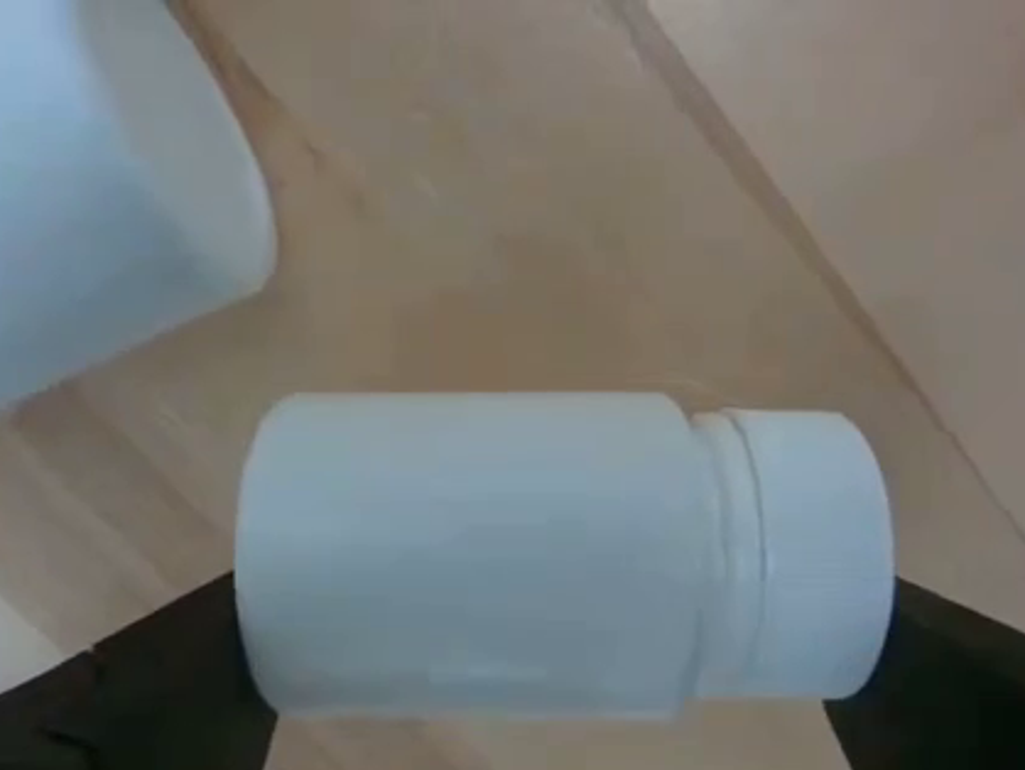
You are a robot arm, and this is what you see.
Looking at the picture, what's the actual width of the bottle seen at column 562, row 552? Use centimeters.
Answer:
3.6
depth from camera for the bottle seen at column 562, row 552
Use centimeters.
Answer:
8.1
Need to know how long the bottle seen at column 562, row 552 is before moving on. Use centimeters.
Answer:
6.8
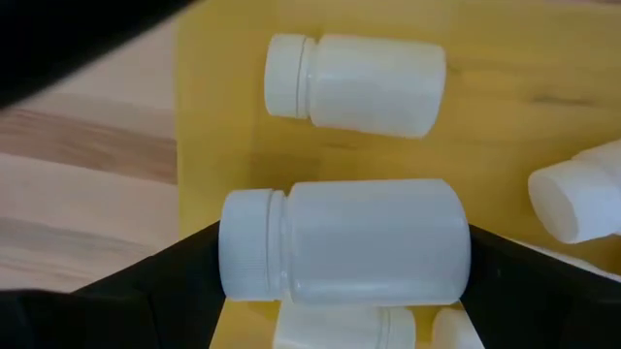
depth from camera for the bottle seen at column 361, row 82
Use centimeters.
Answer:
12.2
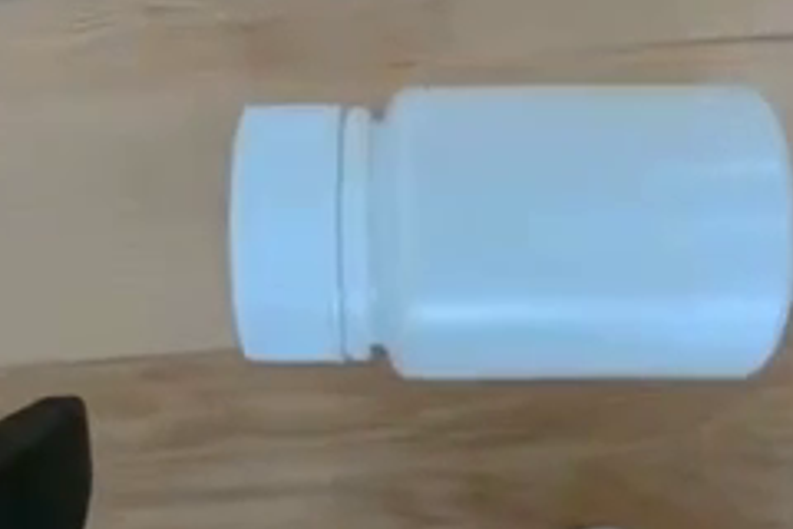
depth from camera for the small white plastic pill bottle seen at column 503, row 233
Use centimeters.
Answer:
13.4
